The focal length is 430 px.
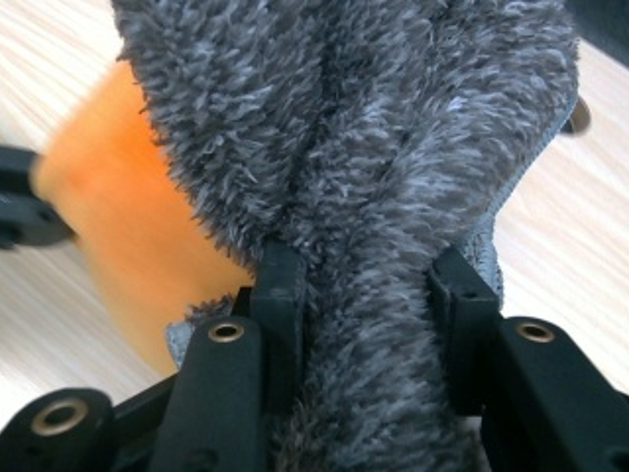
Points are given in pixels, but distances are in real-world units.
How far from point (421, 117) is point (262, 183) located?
0.035 meters

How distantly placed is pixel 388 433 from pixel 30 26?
0.986 feet

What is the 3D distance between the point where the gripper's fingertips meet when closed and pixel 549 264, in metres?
0.191

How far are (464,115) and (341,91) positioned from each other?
0.025 metres

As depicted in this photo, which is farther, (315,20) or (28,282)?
(28,282)

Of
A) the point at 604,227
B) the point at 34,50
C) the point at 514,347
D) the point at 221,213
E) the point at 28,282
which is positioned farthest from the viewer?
the point at 604,227

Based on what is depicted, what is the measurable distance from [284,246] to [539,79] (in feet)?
0.201

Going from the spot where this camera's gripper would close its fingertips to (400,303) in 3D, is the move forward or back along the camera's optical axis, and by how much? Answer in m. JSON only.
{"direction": "back", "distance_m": 0.034}

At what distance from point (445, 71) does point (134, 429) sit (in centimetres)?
8.5

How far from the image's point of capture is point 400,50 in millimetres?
85

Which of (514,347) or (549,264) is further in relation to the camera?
(549,264)

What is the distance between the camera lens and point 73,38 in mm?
254

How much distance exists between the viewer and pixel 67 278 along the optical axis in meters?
0.200

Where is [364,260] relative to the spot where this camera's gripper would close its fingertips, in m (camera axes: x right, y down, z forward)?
(0.000, -0.002, -0.030)

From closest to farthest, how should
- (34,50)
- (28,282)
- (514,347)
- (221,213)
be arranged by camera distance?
1. (514,347)
2. (221,213)
3. (28,282)
4. (34,50)

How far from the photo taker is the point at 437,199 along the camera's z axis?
82 millimetres

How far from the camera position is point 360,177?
8.6cm

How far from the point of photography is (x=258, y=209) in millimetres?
89

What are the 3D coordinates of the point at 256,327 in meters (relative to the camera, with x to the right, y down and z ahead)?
(-0.009, 0.015, 0.070)

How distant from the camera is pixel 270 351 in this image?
74 millimetres

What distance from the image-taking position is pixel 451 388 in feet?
0.245

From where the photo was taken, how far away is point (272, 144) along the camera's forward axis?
0.277 feet

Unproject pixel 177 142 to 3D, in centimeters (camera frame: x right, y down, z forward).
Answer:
(-2.6, -1.8, 8.2)

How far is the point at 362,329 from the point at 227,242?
0.113 ft

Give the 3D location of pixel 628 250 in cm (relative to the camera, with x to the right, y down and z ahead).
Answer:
(19.9, 0.9, 26.7)

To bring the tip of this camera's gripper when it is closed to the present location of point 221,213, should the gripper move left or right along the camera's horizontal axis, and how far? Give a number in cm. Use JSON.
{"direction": "left", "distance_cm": 2.9}

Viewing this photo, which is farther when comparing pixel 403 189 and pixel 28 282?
pixel 28 282
